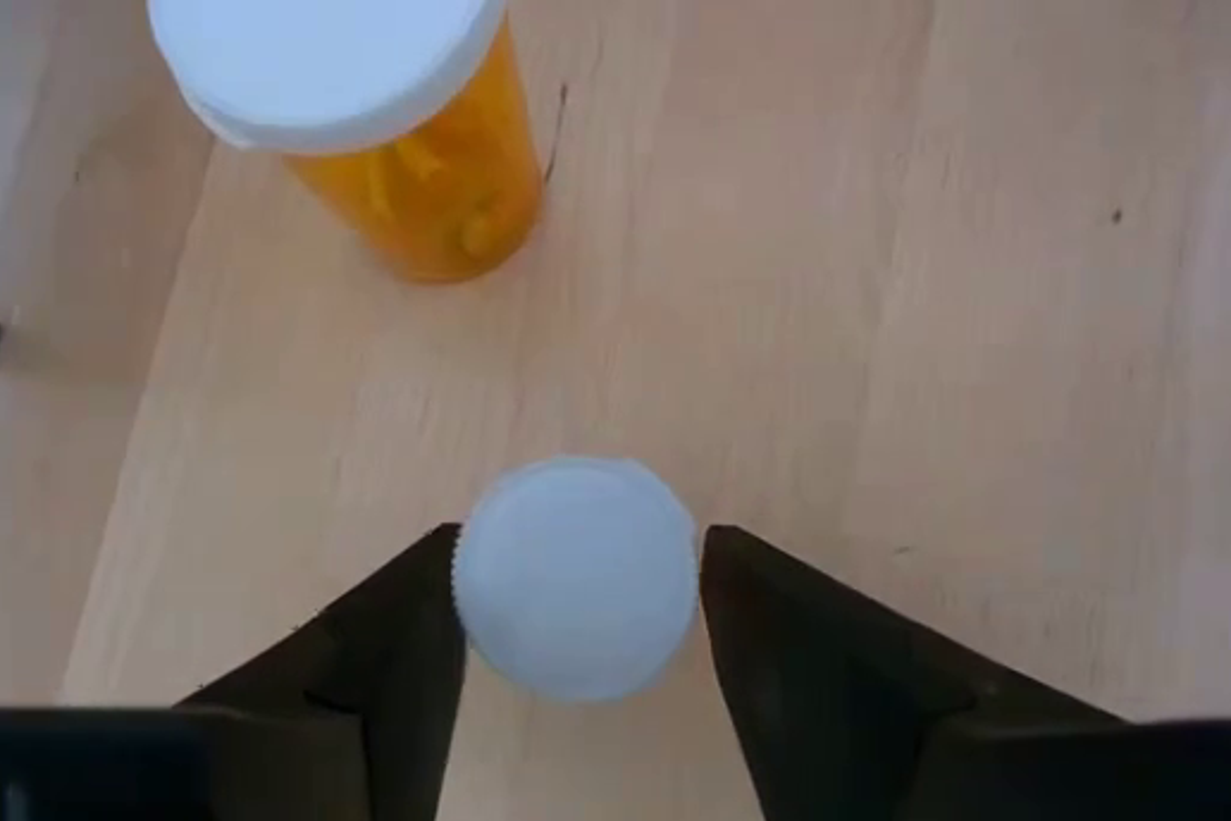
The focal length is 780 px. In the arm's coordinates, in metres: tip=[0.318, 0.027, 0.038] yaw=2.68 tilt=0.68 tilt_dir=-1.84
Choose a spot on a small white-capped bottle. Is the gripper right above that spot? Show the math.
Small white-capped bottle: pixel (578, 576)
Where the gripper would land: (585, 572)
Error right in the picture ≈ 0.001 m
Error up in the picture ≈ -0.004 m
Picture right, in the arm's axes = (cos(yaw), sin(yaw)) = (cos(2.68), sin(2.68)) = (-0.895, 0.445)
Picture up, in the arm's axes = (-sin(yaw), cos(yaw)) = (-0.445, -0.895)
Move = error right × picture right + error up × picture up = 0.001 × (-0.895, 0.445) + (-0.004) × (-0.445, -0.895) = (0.001, 0.004) m
New position = tip + move = (0.318, 0.027) + (0.001, 0.004) = (0.319, 0.031) m
Length of the move = √(0.001² + 0.004²) = 0.004 m
Lined up (within 0.02 m)? 0.004 < 0.02, so yes
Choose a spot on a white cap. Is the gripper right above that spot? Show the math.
White cap: pixel (487, 595)
Where the gripper would land: (585, 572)
Error right in the picture ≈ -0.009 m
Error up in the picture ≈ -0.007 m
Picture right, in the arm's axes = (cos(yaw), sin(yaw)) = (cos(2.68), sin(2.68)) = (-0.895, 0.445)
Picture up, in the arm's axes = (-sin(yaw), cos(yaw)) = (-0.445, -0.895)
Move = error right × picture right + error up × picture up = -0.009 × (-0.895, 0.445) + (-0.007) × (-0.445, -0.895) = (0.011, 0.002) m
New position = tip + move = (0.318, 0.027) + (0.011, 0.002) = (0.329, 0.029) m
Length of the move = √(0.011² + 0.002²) = 0.011 m
Lined up (within 0.02 m)? 0.011 < 0.02, so yes
